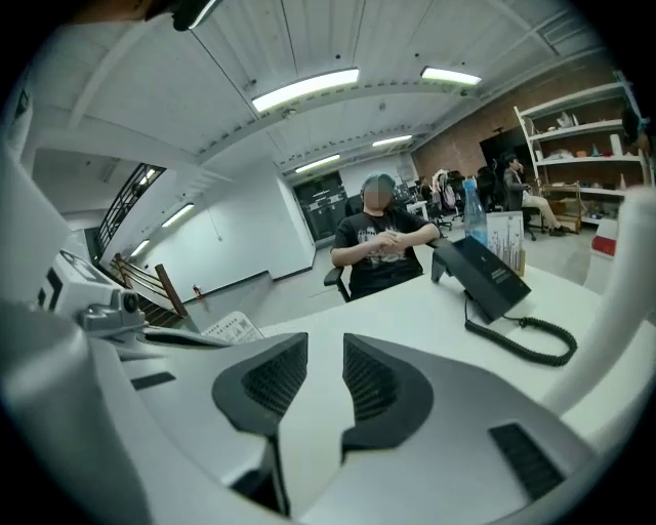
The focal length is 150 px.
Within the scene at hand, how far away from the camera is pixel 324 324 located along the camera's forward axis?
0.38 m

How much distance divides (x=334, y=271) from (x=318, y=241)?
444.2 centimetres

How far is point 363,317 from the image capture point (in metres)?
0.35

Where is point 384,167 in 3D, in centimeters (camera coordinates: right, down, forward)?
(199.2, -308.6, 456.4)

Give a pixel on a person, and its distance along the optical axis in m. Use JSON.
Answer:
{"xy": [381, 250], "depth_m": 0.792}

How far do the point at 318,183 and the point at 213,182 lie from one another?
10.027 ft

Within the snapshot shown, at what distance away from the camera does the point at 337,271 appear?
0.85m

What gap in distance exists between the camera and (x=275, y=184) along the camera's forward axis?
3.24 m

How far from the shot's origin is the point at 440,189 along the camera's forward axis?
8.526 ft

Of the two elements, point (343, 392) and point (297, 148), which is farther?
point (297, 148)

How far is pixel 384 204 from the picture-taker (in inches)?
34.05

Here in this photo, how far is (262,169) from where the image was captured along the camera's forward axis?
3.14 m

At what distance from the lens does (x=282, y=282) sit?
3.61 meters

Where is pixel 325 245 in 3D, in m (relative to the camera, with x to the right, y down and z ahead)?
(-0.004, -0.479, 5.273)

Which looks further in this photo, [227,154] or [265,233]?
[265,233]

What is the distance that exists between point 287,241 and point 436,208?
3.38 m

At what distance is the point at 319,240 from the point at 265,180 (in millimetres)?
2595

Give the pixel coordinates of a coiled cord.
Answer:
(524, 353)

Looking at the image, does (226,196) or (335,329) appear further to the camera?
(226,196)
